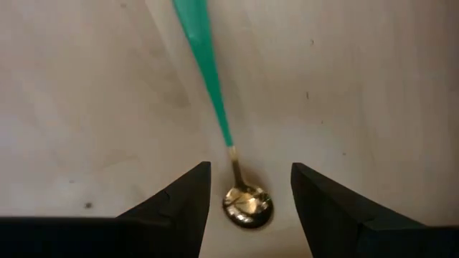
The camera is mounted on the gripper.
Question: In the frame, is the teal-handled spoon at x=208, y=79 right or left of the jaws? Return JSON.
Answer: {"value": "left"}

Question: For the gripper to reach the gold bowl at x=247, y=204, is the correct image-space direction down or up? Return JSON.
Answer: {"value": "down"}

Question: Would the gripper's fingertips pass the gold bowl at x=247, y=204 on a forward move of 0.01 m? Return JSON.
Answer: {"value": false}

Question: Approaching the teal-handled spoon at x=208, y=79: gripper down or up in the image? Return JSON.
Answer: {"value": "up"}

